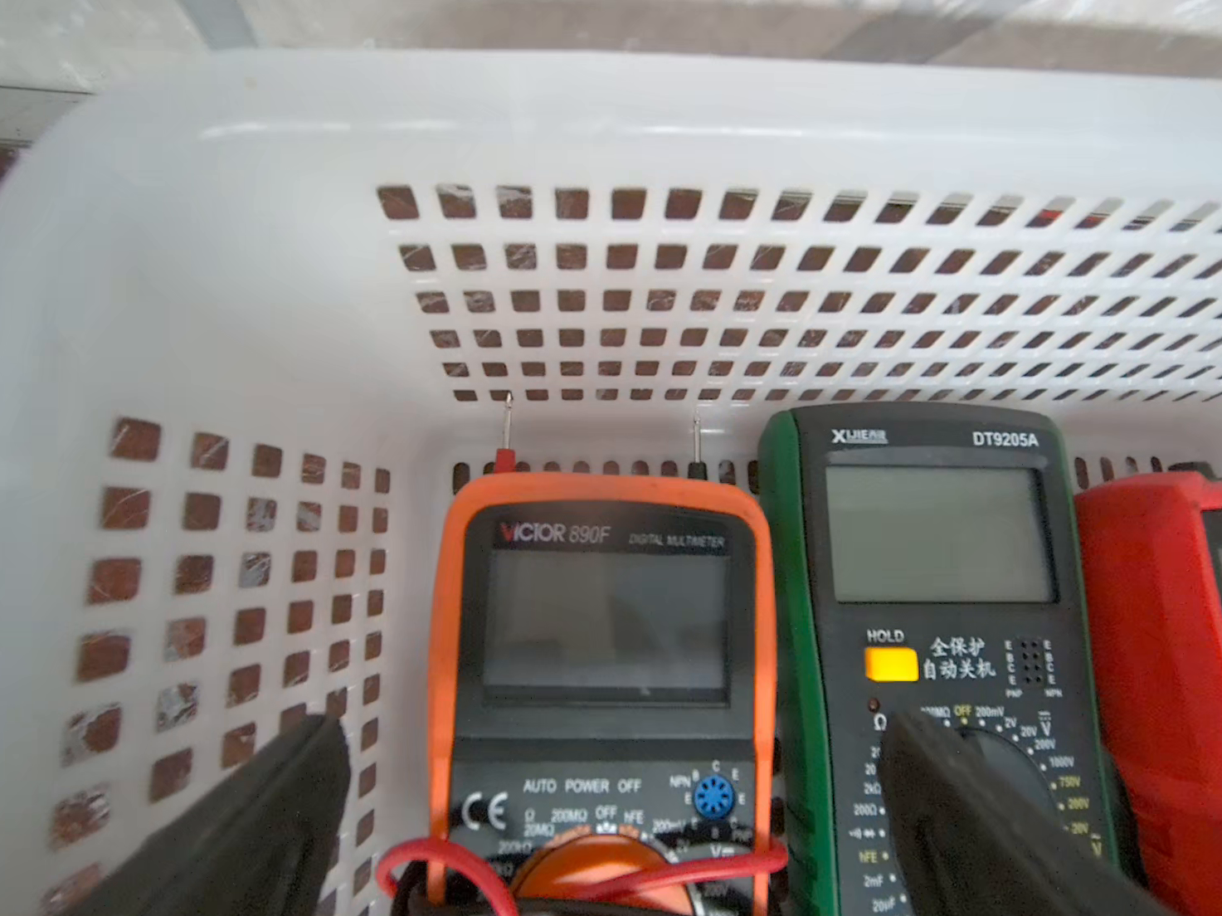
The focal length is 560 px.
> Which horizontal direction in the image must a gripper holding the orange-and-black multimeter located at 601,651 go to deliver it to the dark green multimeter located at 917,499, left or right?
Right.
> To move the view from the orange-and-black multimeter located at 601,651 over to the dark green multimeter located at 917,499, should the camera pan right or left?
Right.
